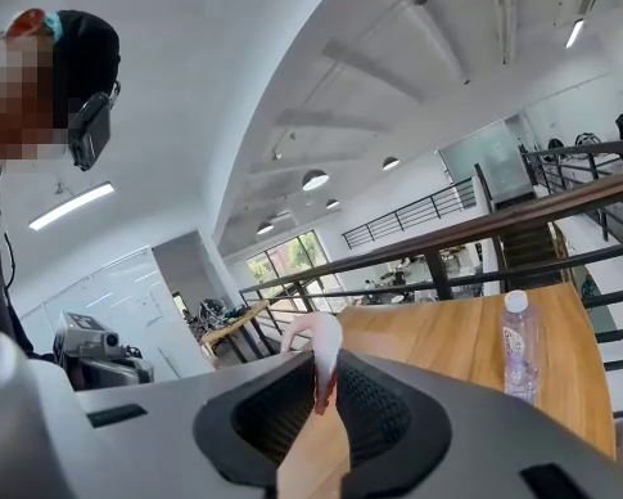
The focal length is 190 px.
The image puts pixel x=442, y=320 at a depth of 0.52 metres.
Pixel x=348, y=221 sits 7.85 metres from the camera.
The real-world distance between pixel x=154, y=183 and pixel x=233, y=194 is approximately 1.89 metres.
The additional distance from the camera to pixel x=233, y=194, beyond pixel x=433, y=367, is 1.77 metres.
